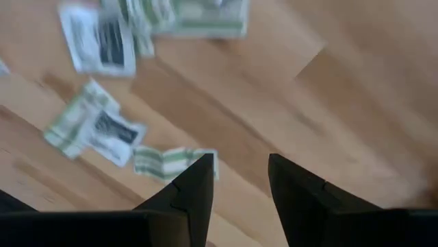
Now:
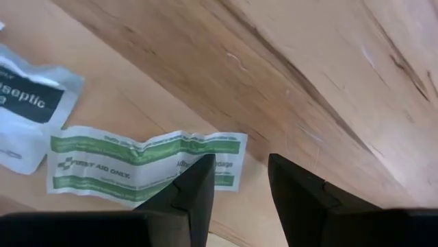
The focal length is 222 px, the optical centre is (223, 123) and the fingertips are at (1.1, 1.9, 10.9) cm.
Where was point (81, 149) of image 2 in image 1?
[143, 155]
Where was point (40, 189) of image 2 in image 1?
[129, 172]
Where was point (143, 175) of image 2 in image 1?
[165, 168]
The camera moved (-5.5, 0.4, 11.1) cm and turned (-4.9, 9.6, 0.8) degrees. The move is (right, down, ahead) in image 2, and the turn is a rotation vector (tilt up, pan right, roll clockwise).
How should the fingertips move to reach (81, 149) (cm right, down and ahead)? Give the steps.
In image 1: (143, 155)
Lens distortion: small
With the camera's turn undone = (143, 155) rotated by (4.9, -9.6, -0.8) degrees = (99, 139)
Parallax in x = 99 - 81 = 18 px
Pixels from centre = 99 - 223 = -124 px
Depth = (focal length * move right - pixels from centre * move ahead) / parallax = (222 * (-5.5) - (-124) * 11.1) / 18 = (-1221 - (-1376.4)) / 18 = 155.4 / 18 = 8.6 cm
Right of the camera = (x - centre x) * depth / focal length = (81 - 223) * 8.6 / 222 = -5.5 cm
Down from the camera = (y - centre y) * depth / focal length = (149 - 123) * 8.6 / 222 = 1.0 cm
From the fingertips = (right, down, depth) - fingertips = (-5.5, 1.0, 8.6) - (1.1, 1.9, 10.9) = (-6.6, -0.9, -2.3) cm
Would the fingertips close on that exact spot? no
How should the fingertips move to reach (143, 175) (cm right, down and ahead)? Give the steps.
In image 1: (165, 168)
Lens distortion: small
With the camera's turn undone = (165, 168) rotated by (4.9, -9.6, -0.8) degrees = (125, 152)
Parallax in y = 152 - 175 = -23 px
Pixels from centre = 152 - 123 = 29 px
Depth = (focal length * move down - pixels from centre * move ahead) / parallax = (222 * 0.4 - 29 * 11.1) / (-23) = (88.8 - 321.9) / (-23) = -233.1 / (-23) = 10.1 cm
Right of the camera = (x - centre x) * depth / focal length = (143 - 223) * 10.1 / 222 = -3.6 cm
Down from the camera = (y - centre y) * depth / focal length = (175 - 123) * 10.1 / 222 = 2.4 cm
From the fingertips = (right, down, depth) - fingertips = (-3.6, 2.4, 10.1) - (1.1, 1.9, 10.9) = (-4.7, 0.5, -0.8) cm
Would the fingertips close on that exact spot? maybe
